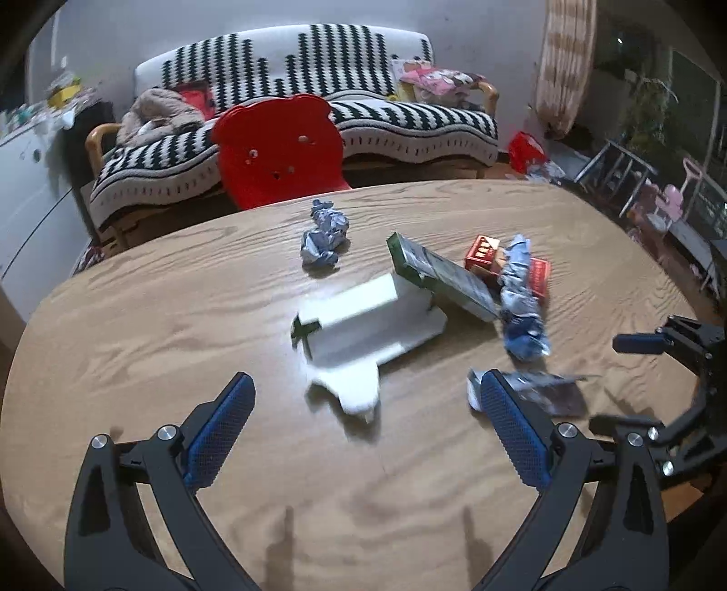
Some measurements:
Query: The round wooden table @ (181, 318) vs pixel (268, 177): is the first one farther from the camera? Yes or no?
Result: no
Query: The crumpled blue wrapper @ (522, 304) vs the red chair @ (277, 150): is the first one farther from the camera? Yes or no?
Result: no
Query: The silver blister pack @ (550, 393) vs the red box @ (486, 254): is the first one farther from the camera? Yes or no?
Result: no
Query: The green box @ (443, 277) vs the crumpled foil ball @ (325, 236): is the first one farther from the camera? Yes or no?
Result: no
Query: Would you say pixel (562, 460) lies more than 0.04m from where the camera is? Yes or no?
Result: yes
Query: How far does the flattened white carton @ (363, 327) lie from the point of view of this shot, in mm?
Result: about 192mm
